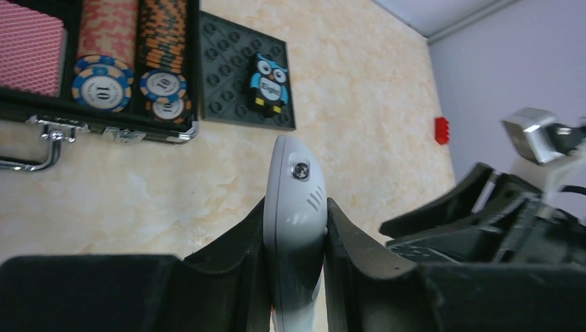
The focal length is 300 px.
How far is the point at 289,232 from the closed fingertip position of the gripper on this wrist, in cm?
5.7

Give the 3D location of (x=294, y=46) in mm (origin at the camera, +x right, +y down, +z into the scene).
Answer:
(-5, -180, 449)

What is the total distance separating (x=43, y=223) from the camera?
0.22 meters

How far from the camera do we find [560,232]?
0.24 m

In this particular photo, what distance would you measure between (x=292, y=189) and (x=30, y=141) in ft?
0.78

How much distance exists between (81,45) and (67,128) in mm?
67

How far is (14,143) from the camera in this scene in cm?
21.7

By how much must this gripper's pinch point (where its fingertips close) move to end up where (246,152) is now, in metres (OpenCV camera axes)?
(-0.061, -0.035, 0.204)

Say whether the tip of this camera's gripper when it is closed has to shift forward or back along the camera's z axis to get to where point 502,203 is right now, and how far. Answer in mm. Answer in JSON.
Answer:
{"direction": "forward", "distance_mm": 83}

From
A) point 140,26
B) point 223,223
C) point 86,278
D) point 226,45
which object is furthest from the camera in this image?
point 226,45

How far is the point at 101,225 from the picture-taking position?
243 millimetres

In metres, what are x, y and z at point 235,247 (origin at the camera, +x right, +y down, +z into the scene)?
(-0.018, 0.023, 0.086)

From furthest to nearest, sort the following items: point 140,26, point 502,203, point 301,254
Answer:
point 140,26, point 502,203, point 301,254

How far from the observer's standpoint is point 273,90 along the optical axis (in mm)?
359

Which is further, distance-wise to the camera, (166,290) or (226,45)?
(226,45)

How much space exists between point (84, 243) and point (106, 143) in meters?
0.08

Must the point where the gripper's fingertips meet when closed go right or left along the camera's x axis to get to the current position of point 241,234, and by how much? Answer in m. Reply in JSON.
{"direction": "left", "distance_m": 0.018}

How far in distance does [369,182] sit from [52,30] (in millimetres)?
437

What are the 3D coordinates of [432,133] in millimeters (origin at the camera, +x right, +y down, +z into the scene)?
(325, -78, 721)

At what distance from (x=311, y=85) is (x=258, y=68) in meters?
0.12

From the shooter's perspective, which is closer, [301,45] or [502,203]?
[502,203]

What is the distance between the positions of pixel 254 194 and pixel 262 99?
0.11 metres

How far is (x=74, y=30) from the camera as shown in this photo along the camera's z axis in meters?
0.24

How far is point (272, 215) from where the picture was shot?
9.3cm

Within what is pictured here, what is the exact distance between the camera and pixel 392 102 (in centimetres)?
61.9

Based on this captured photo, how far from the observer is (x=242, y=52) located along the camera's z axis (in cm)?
36.8

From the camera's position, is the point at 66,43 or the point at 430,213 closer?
the point at 66,43
